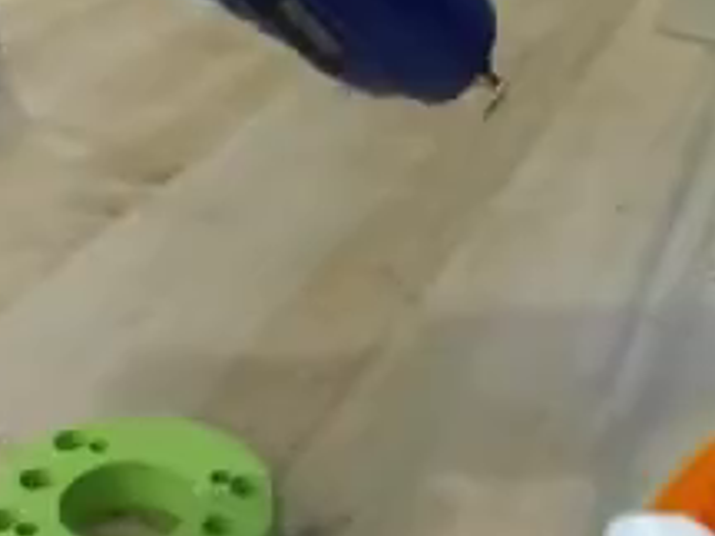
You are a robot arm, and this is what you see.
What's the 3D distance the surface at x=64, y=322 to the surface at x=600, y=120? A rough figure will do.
13 inches
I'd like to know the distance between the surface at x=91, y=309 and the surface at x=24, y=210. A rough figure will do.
3 inches
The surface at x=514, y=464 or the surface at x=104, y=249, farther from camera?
the surface at x=104, y=249
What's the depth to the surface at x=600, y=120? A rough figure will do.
27 inches
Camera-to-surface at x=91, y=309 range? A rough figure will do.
19 inches
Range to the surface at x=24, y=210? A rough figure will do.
22 inches
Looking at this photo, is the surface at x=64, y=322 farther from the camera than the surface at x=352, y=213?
no
